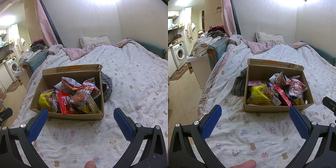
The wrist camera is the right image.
Measure the pillow @ column 270, row 37 to the yellow packet @ column 258, row 94, straight line. Report lengths in millimeters.
1547

Calculate the distance from the point at column 269, row 30 to the open cardboard box @ column 267, row 108. Report lengths in millimeters.
1724

Of the open cardboard box @ column 267, row 108 and the dark striped cloth @ column 239, row 85, which is a longer way from the camera?
dark striped cloth

I need to know if the red packet @ column 283, row 95 is closer than 500 mm to the camera.
Yes

Depth to the dark spicy-strip packet @ column 296, row 89, please. Report lengths in millimeters.
284

